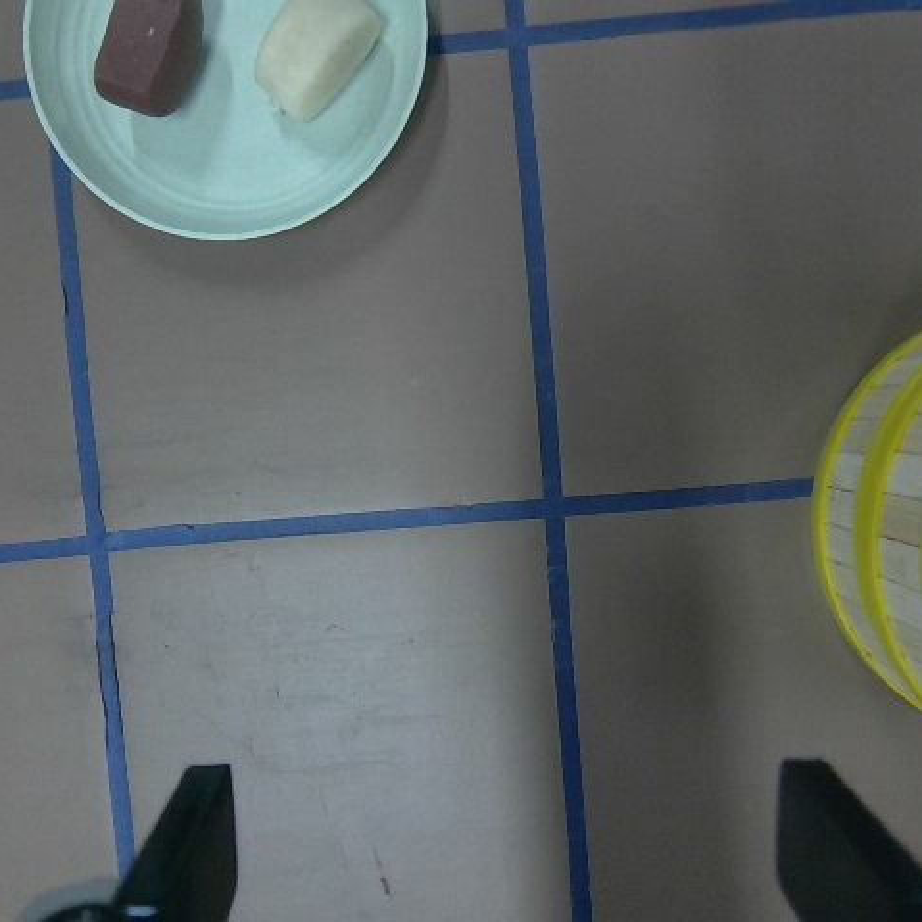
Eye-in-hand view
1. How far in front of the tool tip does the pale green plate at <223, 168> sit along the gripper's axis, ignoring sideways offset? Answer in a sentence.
Along where the gripper points, the separation between its tips and the pale green plate at <223, 168> is 31.3 centimetres.
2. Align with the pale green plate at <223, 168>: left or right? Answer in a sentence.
To bring the tool in line with the pale green plate at <223, 168>, nudge it left.
